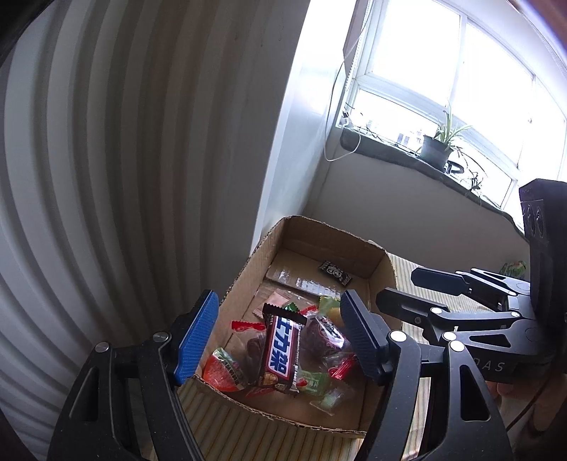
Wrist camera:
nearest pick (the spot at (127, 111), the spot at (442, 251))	The spot at (127, 111)
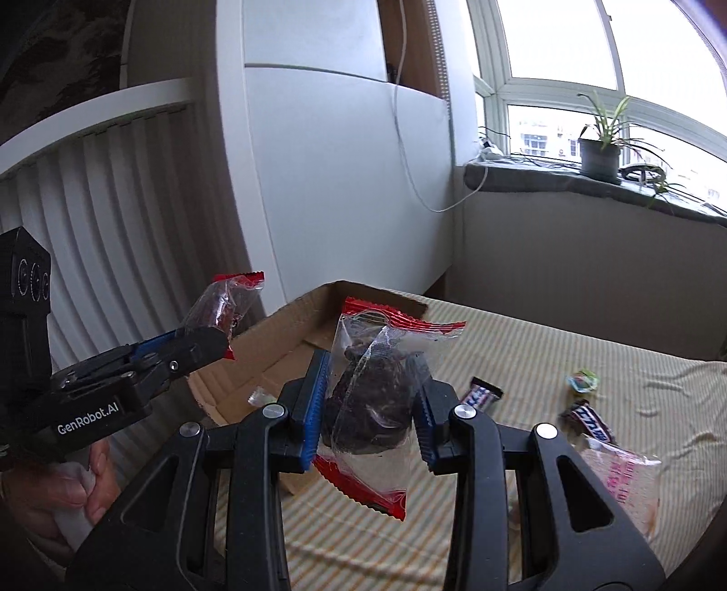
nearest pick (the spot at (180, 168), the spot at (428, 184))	The spot at (180, 168)
